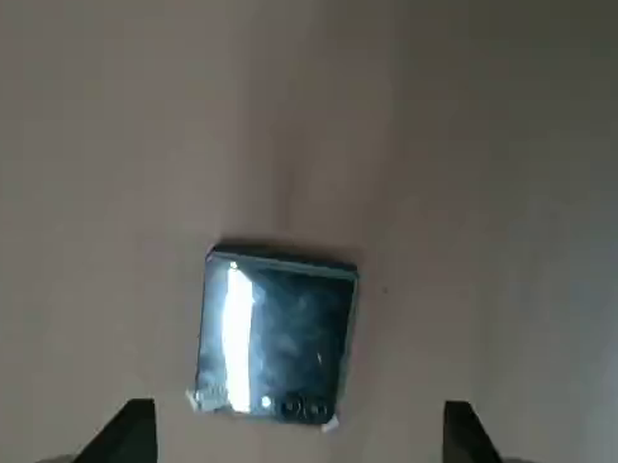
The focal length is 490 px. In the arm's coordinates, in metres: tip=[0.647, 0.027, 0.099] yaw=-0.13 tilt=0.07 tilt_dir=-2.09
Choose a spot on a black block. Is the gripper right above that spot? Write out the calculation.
Black block: at (276, 335)
Where the gripper would land: (319, 319)
Gap right in the picture ≈ -0.021 m
Gap up in the picture ≈ -0.009 m
Picture right, in the arm's axes = (cos(yaw), sin(yaw)) = (cos(-0.13), sin(-0.13)) = (0.992, -0.130)
Picture up, in the arm's axes = (-sin(yaw), cos(yaw)) = (0.130, 0.992)
Move = gap right × picture right + gap up × picture up = -0.021 × (0.992, -0.130) + (-0.009) × (0.130, 0.992) = (-0.022, -0.006) m
Target = tip + move = (0.647, 0.027) + (-0.022, -0.006) = (0.625, 0.021) m
Distance to move = √((-0.022)² + (-0.006)²) = 0.023 m
Lined up (within 0.02 m)? 0.023 ≥ 0.02, so no
